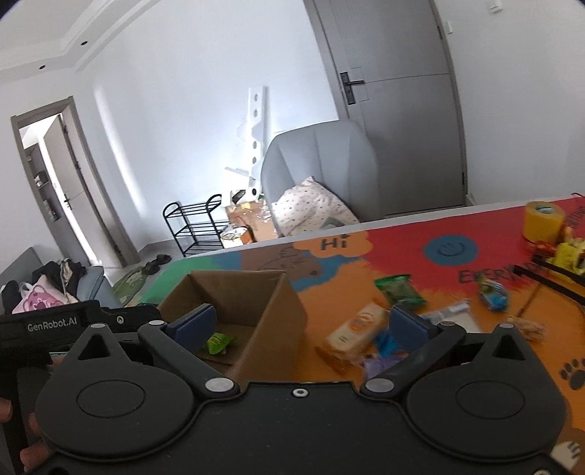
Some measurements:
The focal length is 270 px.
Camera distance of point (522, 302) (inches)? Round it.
It's about 10 inches away.
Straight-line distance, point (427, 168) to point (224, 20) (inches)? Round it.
Close to 74 inches.
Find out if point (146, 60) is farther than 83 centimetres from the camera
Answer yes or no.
Yes
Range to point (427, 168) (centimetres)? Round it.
That's 179 centimetres.
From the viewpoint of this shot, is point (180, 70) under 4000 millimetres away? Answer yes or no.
Yes
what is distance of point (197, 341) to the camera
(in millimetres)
Depth: 107 millimetres.
